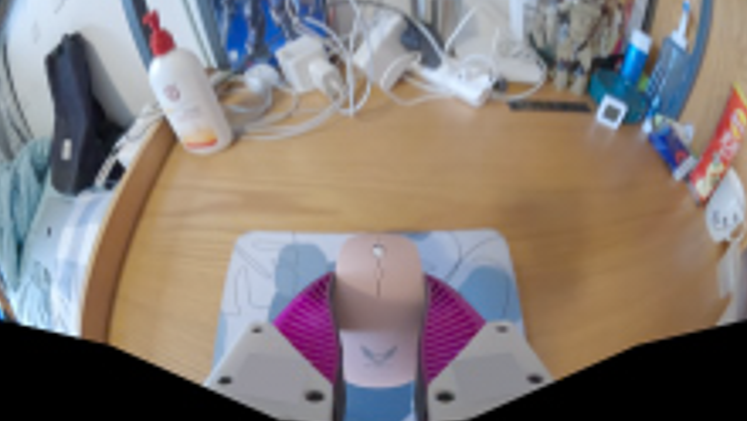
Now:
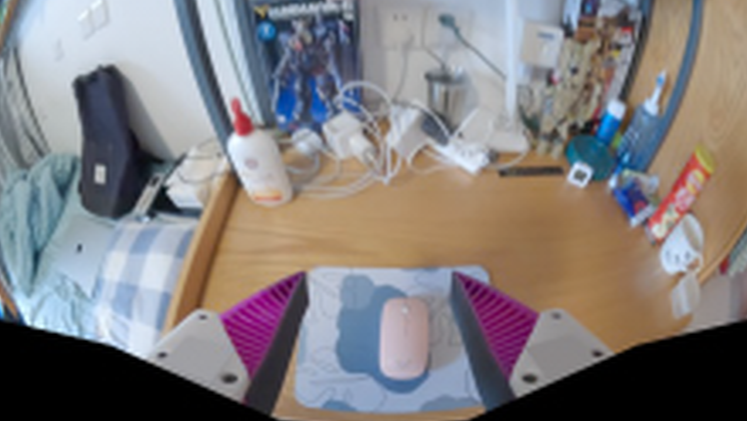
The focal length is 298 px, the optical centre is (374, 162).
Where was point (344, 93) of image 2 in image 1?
[303, 12]
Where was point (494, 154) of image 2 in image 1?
[501, 81]
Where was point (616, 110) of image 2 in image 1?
[641, 42]
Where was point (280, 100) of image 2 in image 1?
[230, 31]
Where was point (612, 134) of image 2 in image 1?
[638, 73]
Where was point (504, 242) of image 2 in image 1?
[525, 195]
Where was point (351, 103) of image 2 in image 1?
[315, 25]
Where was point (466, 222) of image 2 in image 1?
[469, 166]
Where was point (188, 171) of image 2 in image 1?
[137, 130]
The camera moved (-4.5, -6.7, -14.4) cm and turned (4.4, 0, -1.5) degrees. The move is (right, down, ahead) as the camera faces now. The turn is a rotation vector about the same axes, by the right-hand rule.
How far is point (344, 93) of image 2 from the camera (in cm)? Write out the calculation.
Match in image 1: (303, 12)
Lens distortion: too large to triangulate
Estimated depth ≈ 56.9 cm
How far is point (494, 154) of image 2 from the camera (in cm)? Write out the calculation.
Match in image 1: (501, 81)
Lens distortion: too large to triangulate
Estimated depth ≈ 56.1 cm
